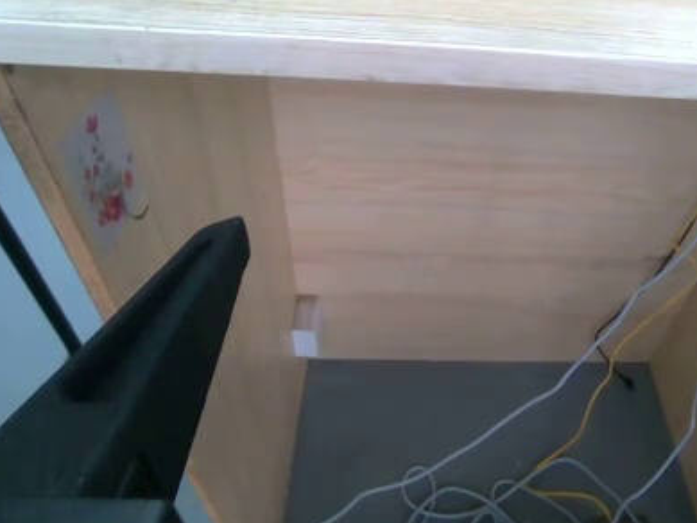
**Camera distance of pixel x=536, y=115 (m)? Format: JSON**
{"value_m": 0.762}

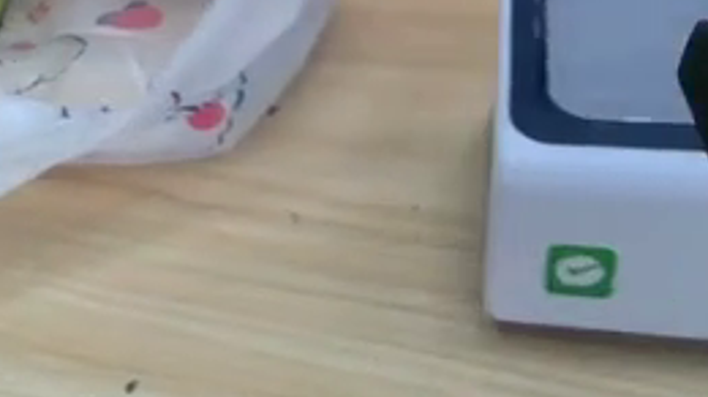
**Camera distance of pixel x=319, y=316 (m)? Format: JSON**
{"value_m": 0.281}

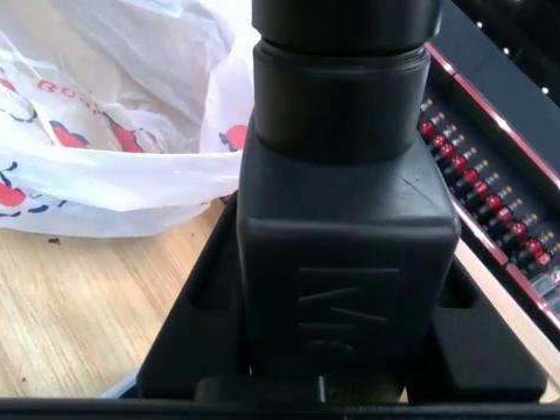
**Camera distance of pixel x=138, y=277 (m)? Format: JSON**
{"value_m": 0.243}

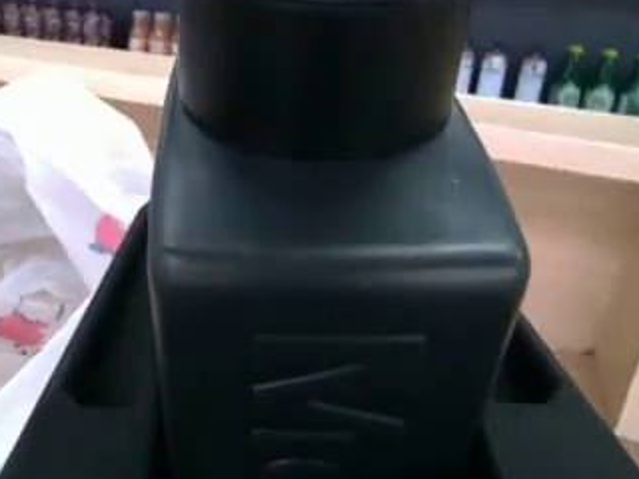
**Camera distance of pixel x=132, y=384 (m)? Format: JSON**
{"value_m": 0.080}

